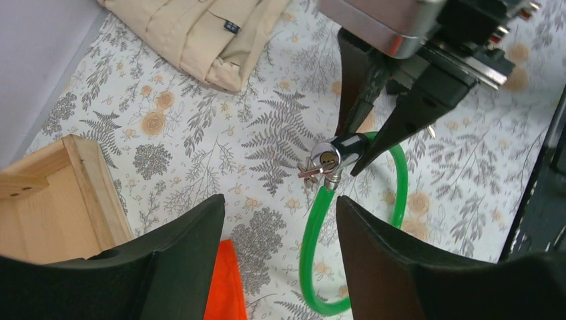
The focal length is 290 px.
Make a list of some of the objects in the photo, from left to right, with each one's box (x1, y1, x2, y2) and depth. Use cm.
1. wooden box: [0, 135, 132, 264], 43.9 cm
2. beige canvas bag: [97, 0, 289, 91], 41.3 cm
3. orange cloth: [204, 239, 248, 320], 38.4 cm

